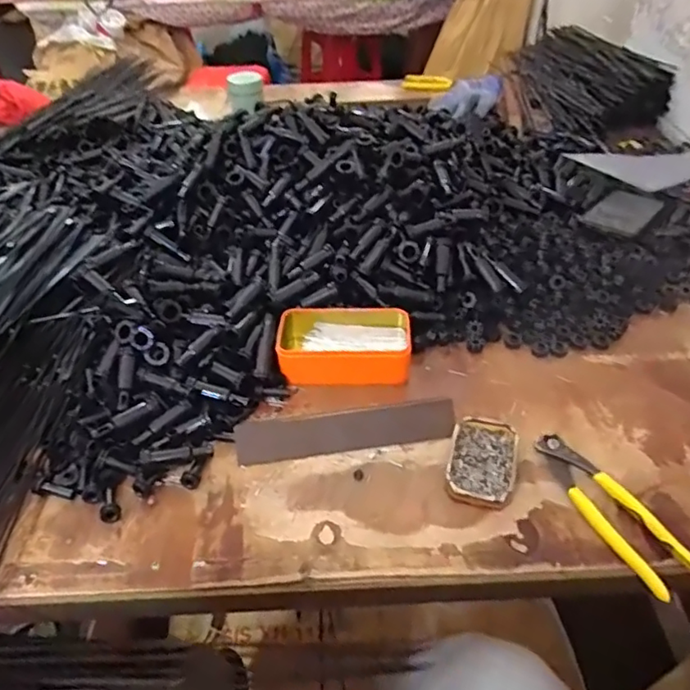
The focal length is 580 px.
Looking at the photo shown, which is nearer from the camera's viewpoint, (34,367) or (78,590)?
(78,590)

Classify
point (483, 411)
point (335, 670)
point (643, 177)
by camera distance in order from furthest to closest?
point (335, 670) → point (643, 177) → point (483, 411)

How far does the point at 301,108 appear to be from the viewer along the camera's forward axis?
32.35 inches

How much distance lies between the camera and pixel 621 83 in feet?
3.288

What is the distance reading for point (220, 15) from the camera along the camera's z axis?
6.841ft

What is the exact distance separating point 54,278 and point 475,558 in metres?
0.539

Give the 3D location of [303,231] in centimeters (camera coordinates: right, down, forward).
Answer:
(-5.4, -14.8, 75.0)

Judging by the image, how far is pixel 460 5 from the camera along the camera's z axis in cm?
177.8

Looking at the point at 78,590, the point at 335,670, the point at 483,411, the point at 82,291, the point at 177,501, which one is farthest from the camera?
the point at 335,670

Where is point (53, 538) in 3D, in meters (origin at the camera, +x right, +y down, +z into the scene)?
(-0.258, 0.171, 0.510)

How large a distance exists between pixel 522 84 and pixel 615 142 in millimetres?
279

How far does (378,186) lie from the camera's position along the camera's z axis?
0.724 meters

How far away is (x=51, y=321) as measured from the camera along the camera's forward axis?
2.063 feet

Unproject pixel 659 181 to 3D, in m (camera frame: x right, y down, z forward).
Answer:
(0.449, -0.233, 0.823)

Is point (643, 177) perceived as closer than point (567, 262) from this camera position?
No

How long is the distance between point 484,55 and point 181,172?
4.021 ft

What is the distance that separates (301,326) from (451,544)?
0.976ft

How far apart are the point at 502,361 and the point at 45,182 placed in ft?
2.402

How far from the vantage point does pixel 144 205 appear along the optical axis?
778 millimetres

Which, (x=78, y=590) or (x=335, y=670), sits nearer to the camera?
(x=78, y=590)

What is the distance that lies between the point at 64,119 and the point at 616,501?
3.371 ft

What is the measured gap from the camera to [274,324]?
24.90 inches

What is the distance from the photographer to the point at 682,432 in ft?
1.828
